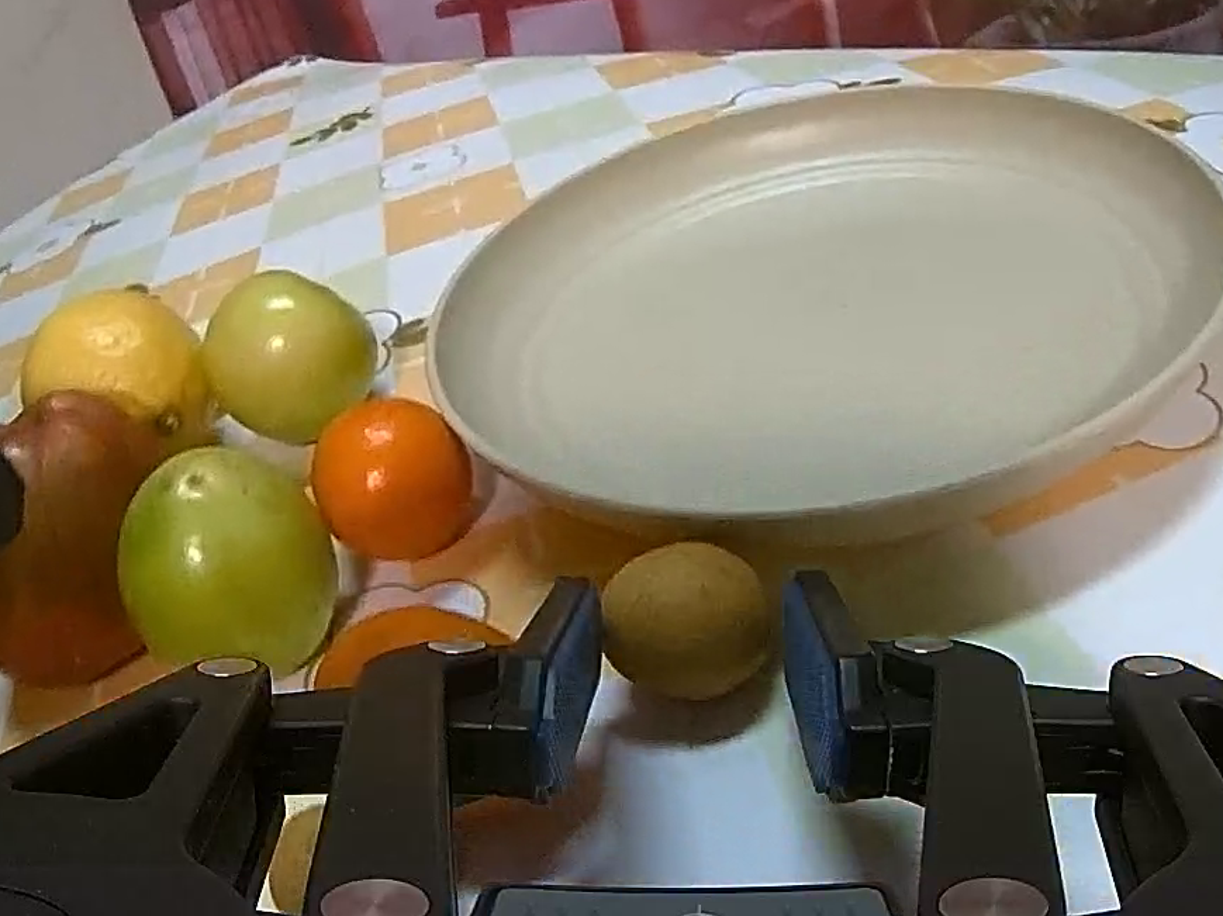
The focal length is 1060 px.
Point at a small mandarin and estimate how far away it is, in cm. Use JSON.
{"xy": [391, 474], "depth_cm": 20.7}
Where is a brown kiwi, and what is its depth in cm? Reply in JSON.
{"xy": [684, 619], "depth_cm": 14.6}
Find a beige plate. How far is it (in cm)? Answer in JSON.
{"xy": [1184, 269], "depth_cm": 22.6}
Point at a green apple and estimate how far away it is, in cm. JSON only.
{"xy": [289, 353], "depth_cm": 25.1}
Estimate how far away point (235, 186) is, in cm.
48.3
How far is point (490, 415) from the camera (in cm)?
23.7
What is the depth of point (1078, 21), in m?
1.027
